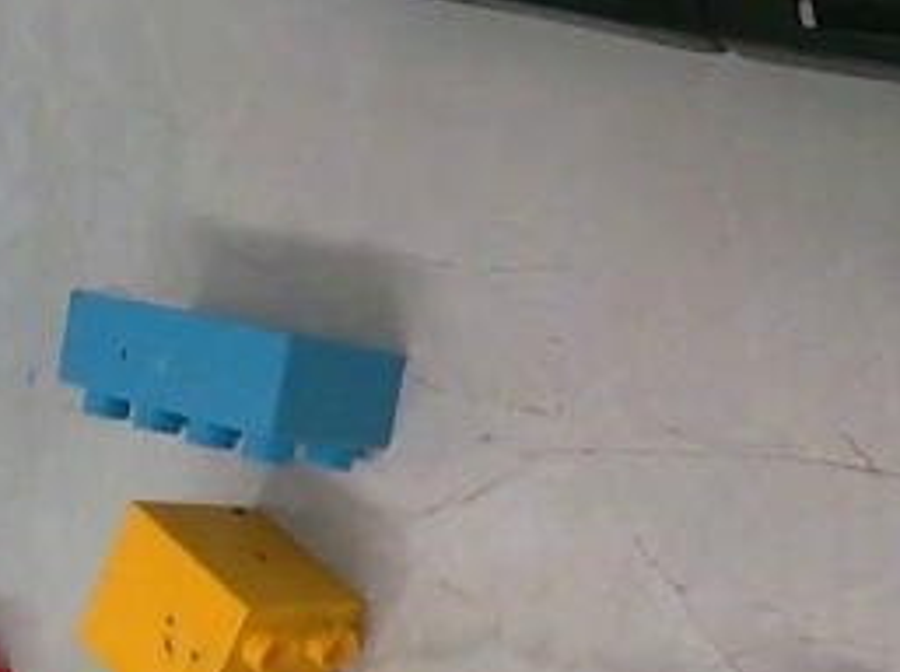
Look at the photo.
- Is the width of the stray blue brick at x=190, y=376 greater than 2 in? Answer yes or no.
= No
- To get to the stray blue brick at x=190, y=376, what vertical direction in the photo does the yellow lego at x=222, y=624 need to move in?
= up
